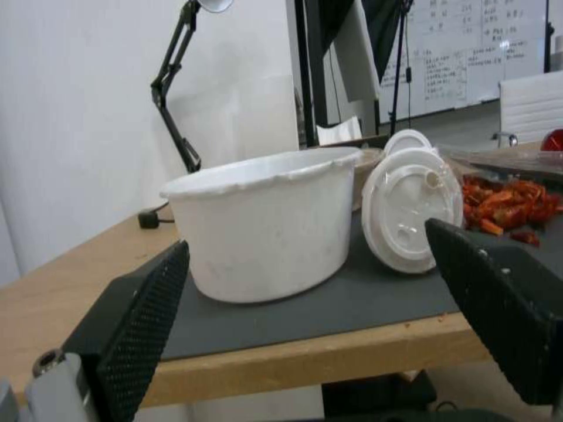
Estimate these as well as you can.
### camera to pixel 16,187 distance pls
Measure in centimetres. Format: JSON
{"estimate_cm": 84.8}

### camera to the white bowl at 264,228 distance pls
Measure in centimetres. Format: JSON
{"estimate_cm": 24.3}

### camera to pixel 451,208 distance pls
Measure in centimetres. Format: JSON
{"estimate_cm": 24.9}

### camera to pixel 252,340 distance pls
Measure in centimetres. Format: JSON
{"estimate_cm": 21.9}

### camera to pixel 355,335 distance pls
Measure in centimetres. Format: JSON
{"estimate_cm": 20.8}

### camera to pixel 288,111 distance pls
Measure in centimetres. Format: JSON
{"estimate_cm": 76.7}

